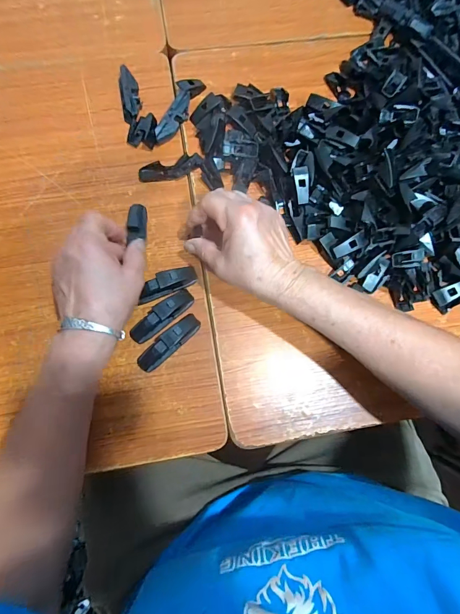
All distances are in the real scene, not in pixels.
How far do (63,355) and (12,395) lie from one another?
125 millimetres

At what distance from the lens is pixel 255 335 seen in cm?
38.4

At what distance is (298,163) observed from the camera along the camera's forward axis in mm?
414

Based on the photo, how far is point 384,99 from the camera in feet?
1.42

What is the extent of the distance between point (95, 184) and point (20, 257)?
12.1cm

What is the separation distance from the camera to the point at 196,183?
16.71 inches

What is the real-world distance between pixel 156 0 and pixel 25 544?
2.118ft

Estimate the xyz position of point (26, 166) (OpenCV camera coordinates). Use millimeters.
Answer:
(-247, -170, 429)

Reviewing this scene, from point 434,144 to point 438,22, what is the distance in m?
0.19

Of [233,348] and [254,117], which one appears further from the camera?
[254,117]

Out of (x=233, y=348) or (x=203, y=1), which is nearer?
(x=233, y=348)

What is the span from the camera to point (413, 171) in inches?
15.22

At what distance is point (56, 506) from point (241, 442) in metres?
0.17

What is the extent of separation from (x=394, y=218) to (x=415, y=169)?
2.17 inches

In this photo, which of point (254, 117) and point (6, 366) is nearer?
point (6, 366)

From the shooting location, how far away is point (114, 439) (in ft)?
1.16

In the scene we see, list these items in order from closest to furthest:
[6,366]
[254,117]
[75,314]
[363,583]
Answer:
[363,583], [75,314], [6,366], [254,117]

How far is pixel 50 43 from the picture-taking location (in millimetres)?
471

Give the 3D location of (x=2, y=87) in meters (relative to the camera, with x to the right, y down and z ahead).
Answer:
(-0.293, -0.283, 0.456)

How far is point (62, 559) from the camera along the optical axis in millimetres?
268

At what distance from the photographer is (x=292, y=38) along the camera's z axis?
491 mm

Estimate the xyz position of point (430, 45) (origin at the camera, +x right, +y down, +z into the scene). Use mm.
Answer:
(261, -340, 459)

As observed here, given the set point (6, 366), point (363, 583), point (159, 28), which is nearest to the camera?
point (363, 583)
